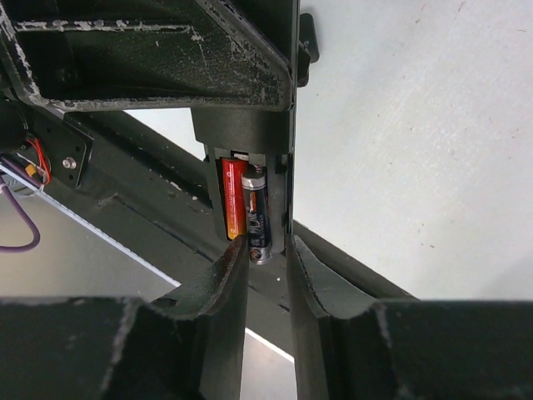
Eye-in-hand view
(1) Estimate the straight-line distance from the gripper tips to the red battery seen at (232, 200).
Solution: 1.0 inches away.
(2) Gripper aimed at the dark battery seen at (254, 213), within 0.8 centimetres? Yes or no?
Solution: no
